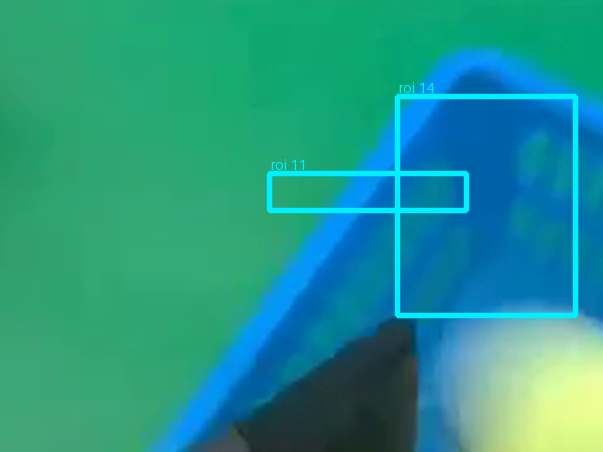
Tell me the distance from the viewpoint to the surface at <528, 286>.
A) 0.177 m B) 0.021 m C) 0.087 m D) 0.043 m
A)
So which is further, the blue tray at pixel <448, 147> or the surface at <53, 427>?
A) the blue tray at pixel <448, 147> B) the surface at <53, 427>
B)
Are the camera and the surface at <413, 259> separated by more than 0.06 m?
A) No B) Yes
B)
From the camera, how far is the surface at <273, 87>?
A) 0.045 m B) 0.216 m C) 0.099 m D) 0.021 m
B)
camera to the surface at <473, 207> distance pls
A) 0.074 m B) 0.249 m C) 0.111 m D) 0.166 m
D)
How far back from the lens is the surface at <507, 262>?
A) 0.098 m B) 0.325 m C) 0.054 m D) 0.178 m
D)
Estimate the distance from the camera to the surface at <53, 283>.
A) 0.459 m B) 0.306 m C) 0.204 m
C)
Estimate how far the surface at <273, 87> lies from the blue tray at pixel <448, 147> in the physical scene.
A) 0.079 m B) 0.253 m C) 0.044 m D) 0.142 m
A)
